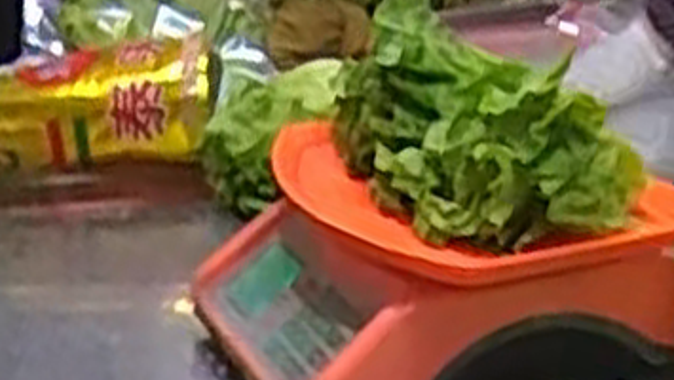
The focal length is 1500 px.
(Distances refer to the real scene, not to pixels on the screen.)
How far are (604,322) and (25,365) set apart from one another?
1.347 feet

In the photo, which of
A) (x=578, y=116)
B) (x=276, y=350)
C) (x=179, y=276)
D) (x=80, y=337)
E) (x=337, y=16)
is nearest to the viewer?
(x=578, y=116)

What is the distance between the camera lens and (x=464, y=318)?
94.2cm

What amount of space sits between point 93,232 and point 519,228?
537mm

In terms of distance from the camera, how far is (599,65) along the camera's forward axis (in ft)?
5.461

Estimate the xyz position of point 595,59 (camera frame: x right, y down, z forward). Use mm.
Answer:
(290, -146, 1674)

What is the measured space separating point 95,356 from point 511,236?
34.7 cm

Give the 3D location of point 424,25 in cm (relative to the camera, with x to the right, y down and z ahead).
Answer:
(5.8, -10.9, 99.2)

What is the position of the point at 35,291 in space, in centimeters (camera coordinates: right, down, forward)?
(-24.8, 8.3, 127.6)

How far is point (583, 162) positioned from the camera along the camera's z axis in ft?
2.938

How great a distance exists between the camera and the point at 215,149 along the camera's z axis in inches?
52.24

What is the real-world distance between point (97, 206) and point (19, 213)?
6.9 centimetres

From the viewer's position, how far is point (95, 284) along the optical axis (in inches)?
50.22

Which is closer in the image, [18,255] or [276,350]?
[276,350]

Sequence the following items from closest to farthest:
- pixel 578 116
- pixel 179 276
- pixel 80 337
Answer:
pixel 578 116, pixel 80 337, pixel 179 276

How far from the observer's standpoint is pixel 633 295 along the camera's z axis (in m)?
0.948

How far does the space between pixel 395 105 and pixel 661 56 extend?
66.3 cm

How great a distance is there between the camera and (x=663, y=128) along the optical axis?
1.612 m

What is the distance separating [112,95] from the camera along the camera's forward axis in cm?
133.8

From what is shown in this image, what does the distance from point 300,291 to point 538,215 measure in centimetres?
20.6

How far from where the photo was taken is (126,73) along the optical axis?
1.328m

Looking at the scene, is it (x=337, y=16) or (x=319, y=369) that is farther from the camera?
(x=337, y=16)

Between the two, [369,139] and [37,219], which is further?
[37,219]
